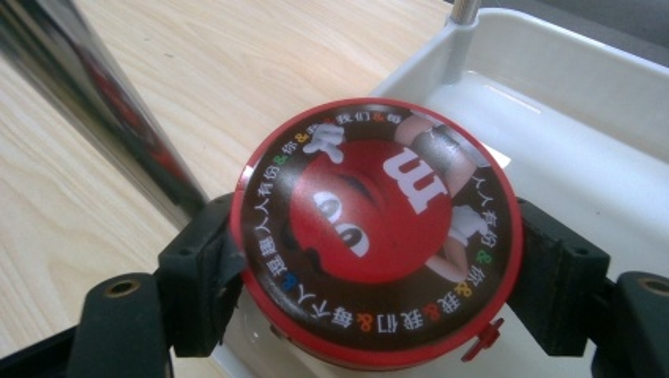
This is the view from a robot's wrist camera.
Would a 4.7 cm slot accommodate the round red tin widthwise?
No

Find the depth of the round red tin. Tell me briefly.
I'd say 7.6 cm.

What's the depth to the chrome post? Tell me briefly.
Depth: 5.4 cm.

